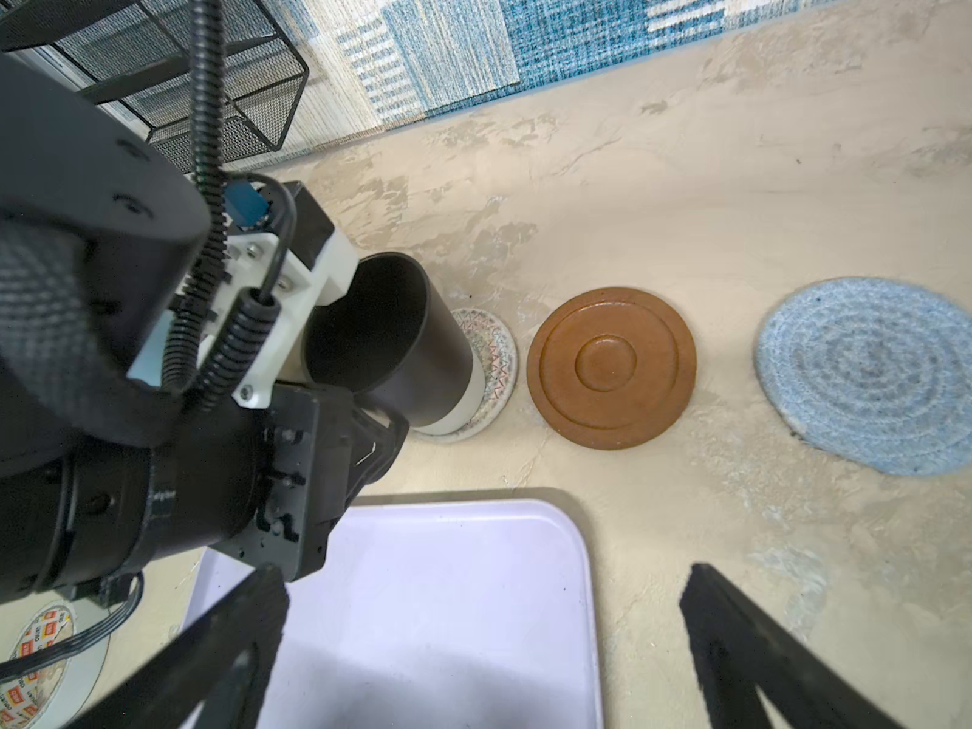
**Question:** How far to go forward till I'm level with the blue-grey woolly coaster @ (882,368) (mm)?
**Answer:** Approx. 140 mm

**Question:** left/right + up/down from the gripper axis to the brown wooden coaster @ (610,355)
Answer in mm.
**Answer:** Right by 85 mm; down by 35 mm

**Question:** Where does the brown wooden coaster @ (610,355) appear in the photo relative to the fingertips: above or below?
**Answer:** Above

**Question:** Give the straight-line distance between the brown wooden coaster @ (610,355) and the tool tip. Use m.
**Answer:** Approx. 0.21 m

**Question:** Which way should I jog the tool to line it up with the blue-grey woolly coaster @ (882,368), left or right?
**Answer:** Right

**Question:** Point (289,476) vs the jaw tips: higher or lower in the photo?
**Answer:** Higher

